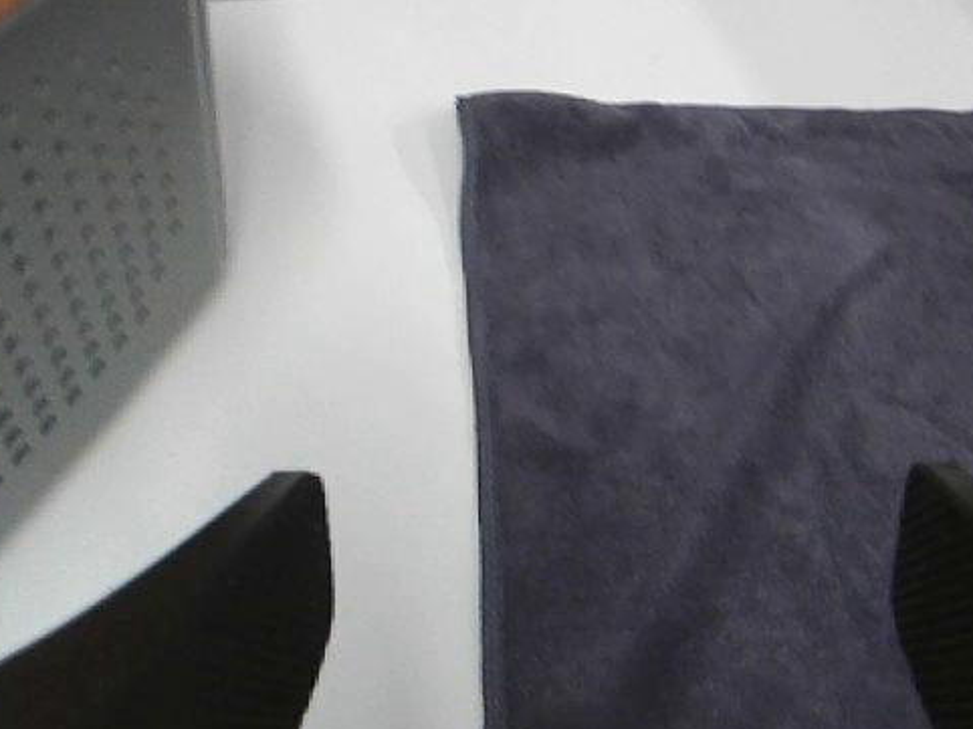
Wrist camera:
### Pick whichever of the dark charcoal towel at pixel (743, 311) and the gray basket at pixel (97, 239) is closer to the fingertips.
the gray basket

